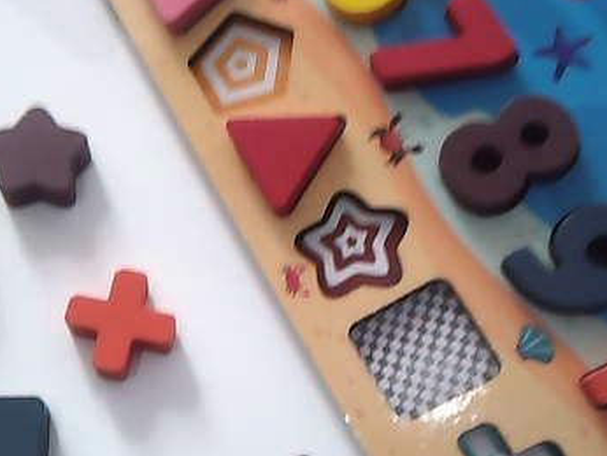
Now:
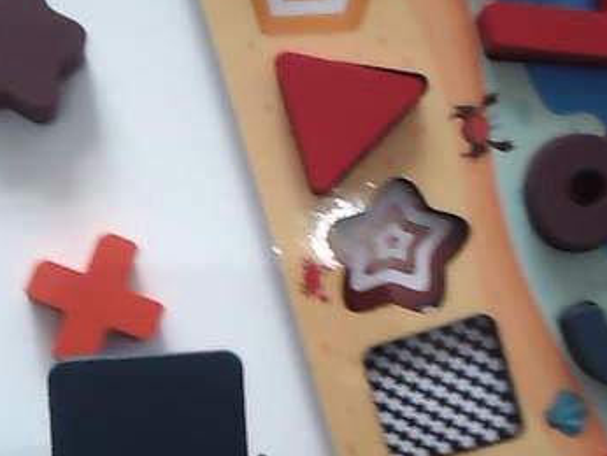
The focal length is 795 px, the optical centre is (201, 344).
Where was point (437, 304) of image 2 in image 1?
[399, 280]
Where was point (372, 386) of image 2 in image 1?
[365, 359]
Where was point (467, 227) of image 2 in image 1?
[406, 216]
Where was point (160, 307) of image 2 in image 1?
[174, 320]
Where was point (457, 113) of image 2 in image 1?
[373, 134]
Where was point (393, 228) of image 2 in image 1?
[349, 231]
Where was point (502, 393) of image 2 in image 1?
[475, 342]
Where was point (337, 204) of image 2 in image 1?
[299, 220]
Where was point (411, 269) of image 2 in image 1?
[371, 259]
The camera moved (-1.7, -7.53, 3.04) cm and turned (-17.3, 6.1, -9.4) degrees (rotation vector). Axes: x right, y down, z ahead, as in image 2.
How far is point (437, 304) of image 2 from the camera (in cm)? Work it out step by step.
In image 1: (399, 280)
Lens distortion: small
With the camera's turn undone = (399, 280) rotated by (17.3, -6.1, 9.4) degrees = (349, 59)
Disparity in y = 59 - 304 = -245 px
Pixels from centre = 59 - 344 = -285 px
Depth = (focal length * move down - pixels from centre * move ahead) / disparity = (795 * (-7.53) - (-285) * 3.04) / (-245) = (-5986.35 - (-866.4)) / (-245) = -5119.95 / (-245) = 20.9 cm
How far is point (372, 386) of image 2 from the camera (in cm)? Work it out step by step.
In image 1: (365, 359)
Lens distortion: small
With the camera's turn undone = (365, 359) rotated by (17.3, -6.1, 9.4) degrees = (298, 136)
Disparity in y = 136 - 386 = -250 px
Pixels from centre = 136 - 344 = -208 px
Depth = (focal length * move down - pixels from centre * move ahead) / disparity = (795 * (-7.53) - (-208) * 3.04) / (-250) = (-5986.35 - (-632.32)) / (-250) = -5354.03 / (-250) = 21.4 cm
